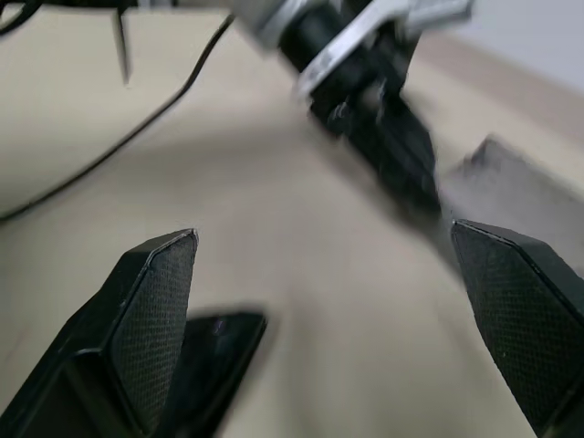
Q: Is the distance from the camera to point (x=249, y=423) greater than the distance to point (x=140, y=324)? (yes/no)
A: Yes.
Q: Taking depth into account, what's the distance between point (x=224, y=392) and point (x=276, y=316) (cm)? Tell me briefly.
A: Between point (x=224, y=392) and point (x=276, y=316), the distance is 4.8 cm.
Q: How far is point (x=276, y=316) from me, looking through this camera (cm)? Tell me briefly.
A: The depth of point (x=276, y=316) is 19.6 cm.
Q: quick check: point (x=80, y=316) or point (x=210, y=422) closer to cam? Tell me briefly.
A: Of point (x=210, y=422) and point (x=80, y=316), the one nearer the lens is point (x=80, y=316).
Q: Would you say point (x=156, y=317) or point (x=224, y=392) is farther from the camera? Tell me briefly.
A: Between point (x=156, y=317) and point (x=224, y=392), the greater distance from the camera belongs to point (x=224, y=392).
